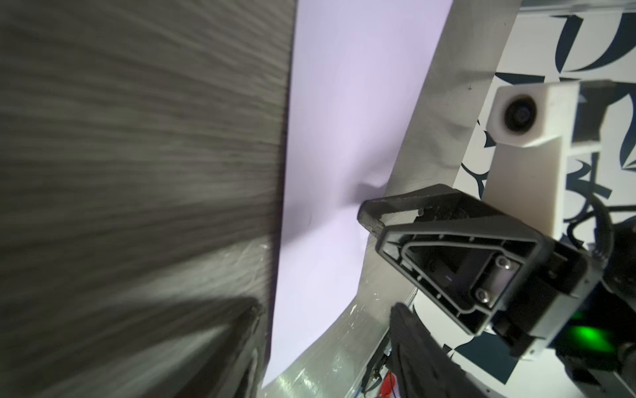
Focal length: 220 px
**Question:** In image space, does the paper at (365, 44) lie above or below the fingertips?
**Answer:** above

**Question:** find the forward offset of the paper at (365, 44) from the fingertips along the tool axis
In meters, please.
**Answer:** 0.040 meters

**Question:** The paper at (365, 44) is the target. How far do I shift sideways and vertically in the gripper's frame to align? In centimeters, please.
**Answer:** right by 1.7 centimeters and up by 9.6 centimeters

